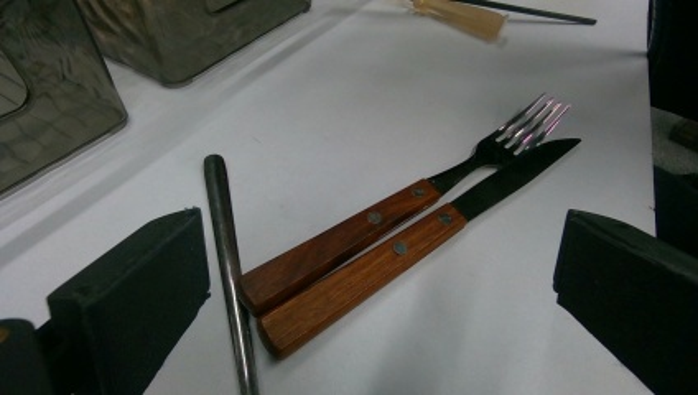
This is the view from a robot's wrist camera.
the fork seen at (428, 193) → point (330, 167) length: 0.052 m
which nearer point (320, 127) vs the fork seen at (428, 193): The fork seen at (428, 193)
point (247, 213) camera depth: 0.163 m
camera-to-point (372, 40) distance: 0.275 m
spatial distance point (320, 127) to point (247, 213): 0.070 m
distance camera to point (223, 234): 0.153 m
